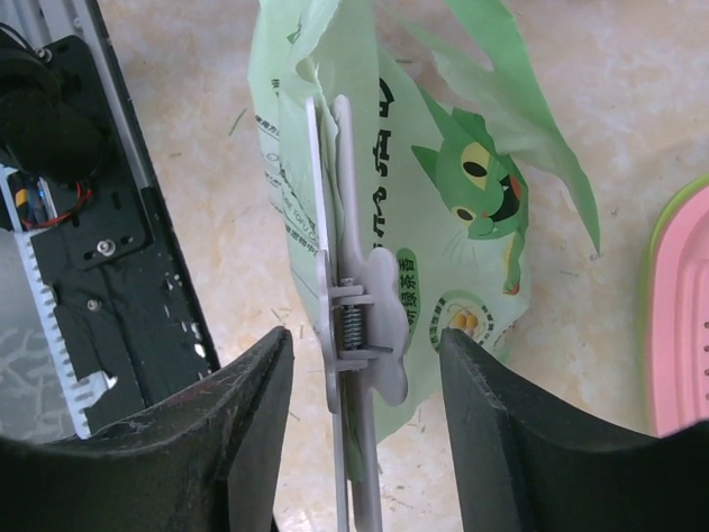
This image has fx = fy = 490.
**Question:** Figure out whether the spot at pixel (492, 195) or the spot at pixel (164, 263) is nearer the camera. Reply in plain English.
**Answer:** That would be the spot at pixel (492, 195).

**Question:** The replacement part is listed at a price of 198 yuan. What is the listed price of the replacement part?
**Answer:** The listed price is 198 yuan.

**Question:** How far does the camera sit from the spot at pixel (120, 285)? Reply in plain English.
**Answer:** 42.0 centimeters or so.

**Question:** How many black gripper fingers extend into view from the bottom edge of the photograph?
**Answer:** Two fingers

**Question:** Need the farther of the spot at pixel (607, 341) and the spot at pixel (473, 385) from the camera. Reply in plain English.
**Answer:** The spot at pixel (607, 341) sits farther back.

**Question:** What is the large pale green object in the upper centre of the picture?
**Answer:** A printed plastic bag

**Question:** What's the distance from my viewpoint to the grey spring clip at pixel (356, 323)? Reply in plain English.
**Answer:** Depth: 14.7 centimeters.

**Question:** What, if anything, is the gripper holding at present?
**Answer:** The gripper does not appear to be holding anything, as its jaws are open.

